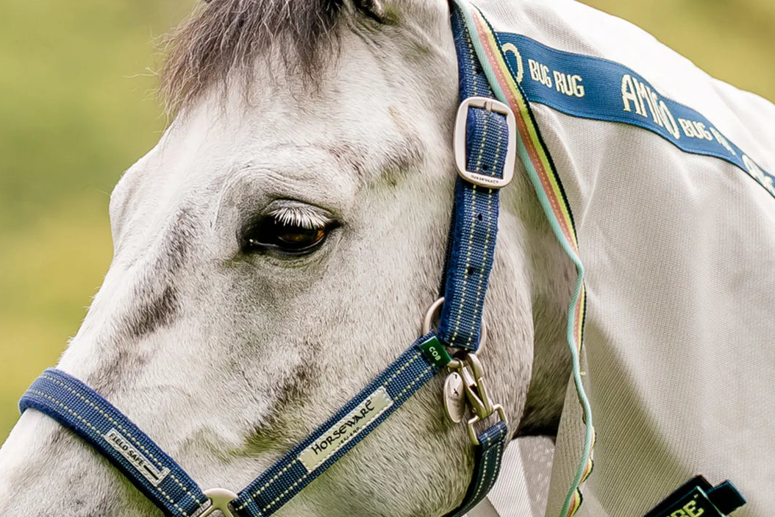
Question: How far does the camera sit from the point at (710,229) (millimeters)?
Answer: 1060

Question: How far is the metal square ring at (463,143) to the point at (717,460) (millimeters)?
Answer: 252

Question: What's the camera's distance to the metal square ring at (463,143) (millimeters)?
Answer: 1033

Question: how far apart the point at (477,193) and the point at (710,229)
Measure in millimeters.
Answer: 155

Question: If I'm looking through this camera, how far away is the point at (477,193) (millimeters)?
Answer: 1036

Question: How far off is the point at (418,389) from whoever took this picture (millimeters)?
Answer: 1020

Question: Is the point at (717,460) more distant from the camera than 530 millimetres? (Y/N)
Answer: Y

